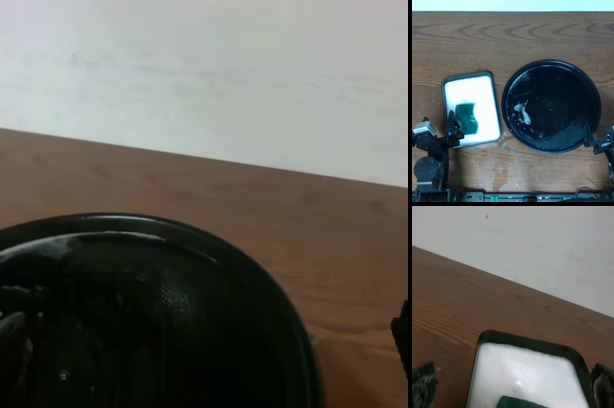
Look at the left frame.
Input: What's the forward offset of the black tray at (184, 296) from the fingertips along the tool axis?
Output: Roughly 0.198m
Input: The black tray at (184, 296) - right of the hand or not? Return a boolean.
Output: False
